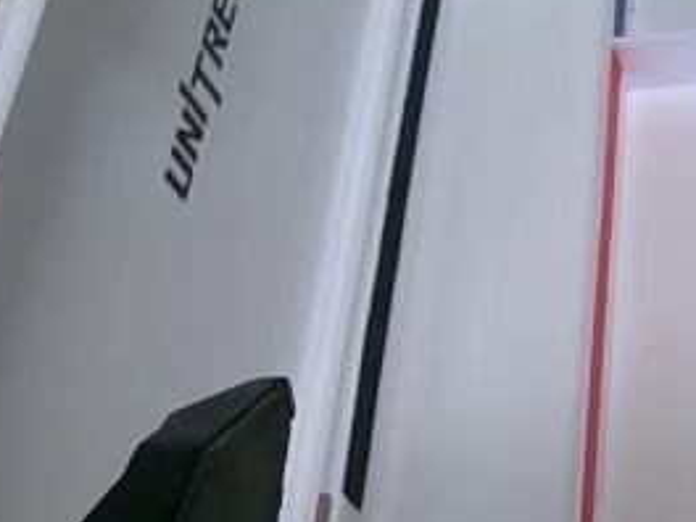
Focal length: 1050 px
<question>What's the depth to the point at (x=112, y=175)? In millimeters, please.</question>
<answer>Roughly 169 millimeters from the viewpoint.</answer>
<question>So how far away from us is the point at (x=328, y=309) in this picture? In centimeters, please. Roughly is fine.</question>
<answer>It's 21 centimeters away.</answer>
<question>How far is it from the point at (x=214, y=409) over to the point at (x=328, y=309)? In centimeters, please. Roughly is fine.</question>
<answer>Just about 10 centimeters.</answer>
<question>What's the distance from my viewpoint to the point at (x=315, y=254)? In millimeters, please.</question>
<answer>The point at (x=315, y=254) sits about 218 millimeters away.</answer>
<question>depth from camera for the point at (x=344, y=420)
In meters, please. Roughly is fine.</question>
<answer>0.21 meters or so.</answer>
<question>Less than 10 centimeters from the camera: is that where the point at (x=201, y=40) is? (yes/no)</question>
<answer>no</answer>
